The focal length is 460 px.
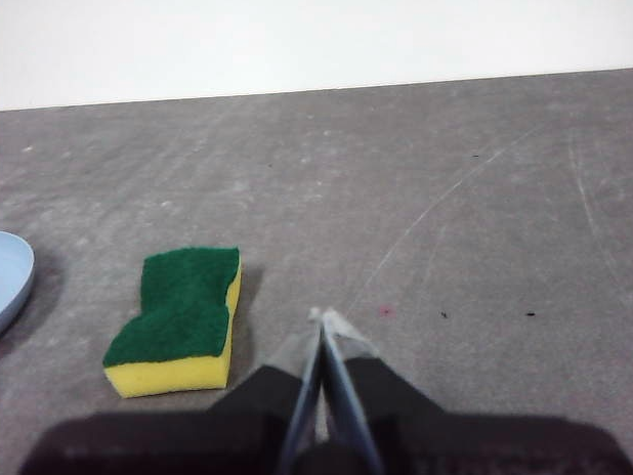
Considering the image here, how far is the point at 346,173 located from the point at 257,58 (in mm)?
355

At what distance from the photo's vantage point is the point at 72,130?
27.66 inches

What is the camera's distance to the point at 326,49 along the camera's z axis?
2.343 feet

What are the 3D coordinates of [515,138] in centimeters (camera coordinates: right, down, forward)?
(22.0, -11.0, 50.9)

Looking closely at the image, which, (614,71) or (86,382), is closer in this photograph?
(86,382)

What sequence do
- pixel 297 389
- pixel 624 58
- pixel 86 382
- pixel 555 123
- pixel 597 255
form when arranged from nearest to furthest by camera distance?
pixel 297 389
pixel 86 382
pixel 597 255
pixel 555 123
pixel 624 58

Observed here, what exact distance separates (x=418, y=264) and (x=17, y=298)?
286 millimetres

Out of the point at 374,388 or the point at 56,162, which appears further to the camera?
the point at 56,162

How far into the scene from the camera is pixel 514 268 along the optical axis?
12.98 inches

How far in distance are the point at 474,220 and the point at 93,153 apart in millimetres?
492

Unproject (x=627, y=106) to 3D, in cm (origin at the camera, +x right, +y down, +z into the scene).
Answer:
(37.4, -15.7, 55.1)

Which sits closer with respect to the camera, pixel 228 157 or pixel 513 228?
pixel 513 228

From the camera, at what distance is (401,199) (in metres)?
0.429

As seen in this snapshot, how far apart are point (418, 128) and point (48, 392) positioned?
0.465 metres

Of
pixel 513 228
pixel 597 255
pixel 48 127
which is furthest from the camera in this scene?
pixel 48 127

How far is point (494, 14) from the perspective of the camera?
658 millimetres

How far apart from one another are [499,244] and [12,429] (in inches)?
13.42

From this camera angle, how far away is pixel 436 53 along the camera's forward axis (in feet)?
2.283

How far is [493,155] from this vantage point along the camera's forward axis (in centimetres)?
48.3

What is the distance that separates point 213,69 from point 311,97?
173 millimetres

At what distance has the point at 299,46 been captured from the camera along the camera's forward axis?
71.8cm

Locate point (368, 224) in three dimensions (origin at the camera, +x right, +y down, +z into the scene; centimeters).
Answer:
(4.5, -1.1, 39.8)

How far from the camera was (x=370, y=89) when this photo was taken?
0.726 meters
